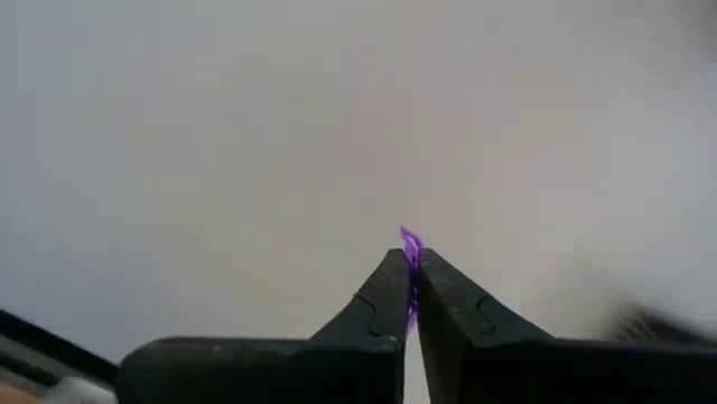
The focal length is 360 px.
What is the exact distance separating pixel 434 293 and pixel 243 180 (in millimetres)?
113

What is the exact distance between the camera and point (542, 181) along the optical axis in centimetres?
20.4

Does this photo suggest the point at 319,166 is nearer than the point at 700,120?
Yes

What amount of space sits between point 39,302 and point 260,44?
143 millimetres

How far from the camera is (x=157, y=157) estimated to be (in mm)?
149

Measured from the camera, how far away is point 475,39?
0.563ft

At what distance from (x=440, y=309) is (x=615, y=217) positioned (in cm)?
21.5

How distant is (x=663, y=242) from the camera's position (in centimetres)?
24.5

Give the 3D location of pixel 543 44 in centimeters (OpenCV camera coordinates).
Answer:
(9.2, -8.1, 18.2)

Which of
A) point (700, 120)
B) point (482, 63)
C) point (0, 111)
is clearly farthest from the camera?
point (700, 120)

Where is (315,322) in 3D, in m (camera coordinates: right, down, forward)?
(-0.024, 0.061, 0.188)

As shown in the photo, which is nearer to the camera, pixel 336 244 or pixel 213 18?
pixel 213 18

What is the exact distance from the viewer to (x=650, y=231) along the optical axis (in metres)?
0.238

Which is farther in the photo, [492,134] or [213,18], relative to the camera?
[492,134]

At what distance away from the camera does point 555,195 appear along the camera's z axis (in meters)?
0.209

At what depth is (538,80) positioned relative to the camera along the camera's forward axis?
0.186 metres

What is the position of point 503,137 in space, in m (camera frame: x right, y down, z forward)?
(0.074, -0.036, 0.190)

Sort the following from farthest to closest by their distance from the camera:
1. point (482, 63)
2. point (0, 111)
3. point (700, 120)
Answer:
point (700, 120) > point (482, 63) > point (0, 111)

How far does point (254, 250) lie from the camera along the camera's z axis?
0.170 m

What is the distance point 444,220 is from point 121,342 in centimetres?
16.6

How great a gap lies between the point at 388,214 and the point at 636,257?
18.3cm

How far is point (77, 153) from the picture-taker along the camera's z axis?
0.464ft

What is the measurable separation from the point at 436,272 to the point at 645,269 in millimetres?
242
